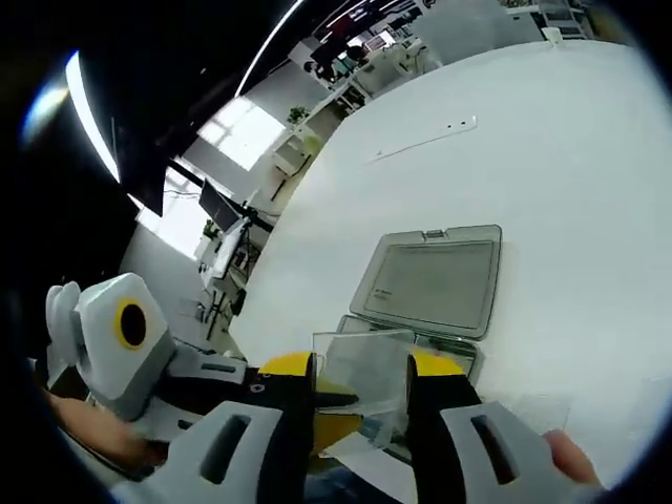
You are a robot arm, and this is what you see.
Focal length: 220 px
Please tell me the depth of the spot at [285, 84] as seen from the camera. Answer: About 4.25 metres.
between the spot at [357, 65] and the spot at [231, 153] which is further from camera Answer: The spot at [231, 153].
Could you work out the distance between the spot at [285, 84] and the spot at [231, 153]? Answer: About 2.41 metres.
Please verify whether the lens is less than 0.2 metres from the spot at [449, 378]. Yes or no? Answer: Yes.
Next: the spot at [209, 116] or the spot at [385, 354], which is closer to the camera? Answer: The spot at [385, 354].
